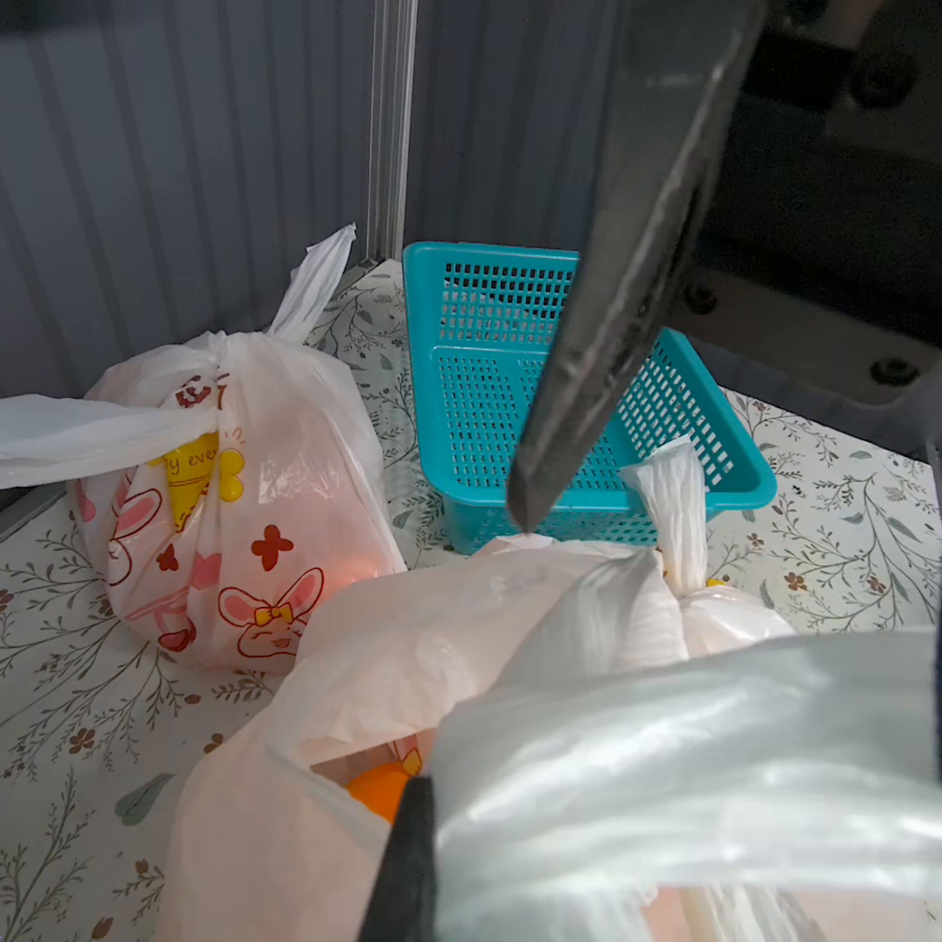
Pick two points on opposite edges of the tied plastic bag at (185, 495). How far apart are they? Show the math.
Real span ≈ 19.3 cm
Edges: (130, 360), (256, 665)
Span in the image = sqrt((256 - 130)^2 + (665 - 360)^2) = 330 px
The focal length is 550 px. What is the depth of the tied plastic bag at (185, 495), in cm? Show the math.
Depth = focal length * real span / span in the image = 550 * 19.3 / 330 = 32.2 cm
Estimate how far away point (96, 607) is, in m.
0.39
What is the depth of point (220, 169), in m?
0.52
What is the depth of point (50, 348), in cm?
44.2
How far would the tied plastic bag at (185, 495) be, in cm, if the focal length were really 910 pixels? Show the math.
Depth = focal length * real span / span in the image = 910 * 19.3 / 330 = 53.2 cm
